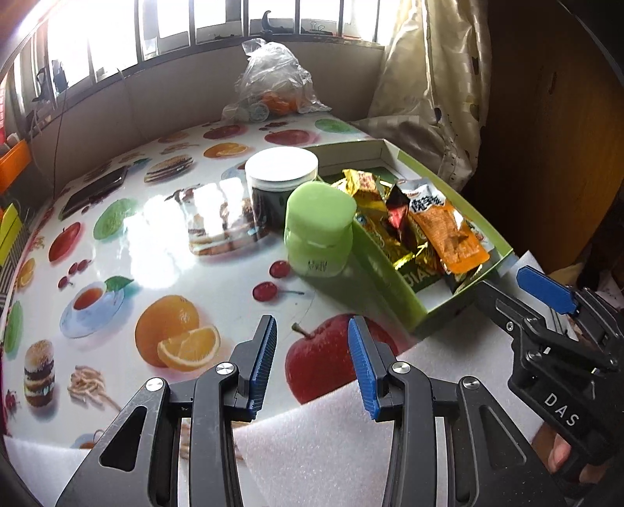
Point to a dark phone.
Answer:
[94,191]

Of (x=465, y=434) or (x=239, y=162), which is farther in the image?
(x=239, y=162)

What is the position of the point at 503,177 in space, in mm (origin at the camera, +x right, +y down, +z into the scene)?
(688, -303, 610)

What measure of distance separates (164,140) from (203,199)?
328mm

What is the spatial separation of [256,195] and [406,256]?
0.484ft

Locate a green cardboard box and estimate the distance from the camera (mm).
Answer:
[390,289], 178 mm

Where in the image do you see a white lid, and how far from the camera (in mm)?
[281, 183], 195 mm

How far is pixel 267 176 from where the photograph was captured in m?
0.20

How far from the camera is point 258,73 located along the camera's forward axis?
0.38m

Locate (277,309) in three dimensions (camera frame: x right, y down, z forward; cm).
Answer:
(-2.5, 3.7, 18.3)

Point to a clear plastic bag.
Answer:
(273, 86)

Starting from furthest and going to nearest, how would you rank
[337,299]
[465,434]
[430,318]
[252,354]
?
1. [337,299]
2. [430,318]
3. [252,354]
4. [465,434]

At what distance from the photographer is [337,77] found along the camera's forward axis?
0.56m

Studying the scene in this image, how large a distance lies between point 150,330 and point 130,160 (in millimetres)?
437

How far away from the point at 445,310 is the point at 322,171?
225 mm

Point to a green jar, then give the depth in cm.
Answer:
[318, 234], 15.8 cm

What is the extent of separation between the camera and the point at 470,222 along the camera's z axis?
22.0cm

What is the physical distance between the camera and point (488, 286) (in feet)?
0.36

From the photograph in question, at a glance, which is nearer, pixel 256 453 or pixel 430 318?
pixel 256 453

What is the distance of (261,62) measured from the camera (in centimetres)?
35.9

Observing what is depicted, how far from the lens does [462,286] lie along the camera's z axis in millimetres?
183

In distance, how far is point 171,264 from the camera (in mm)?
207
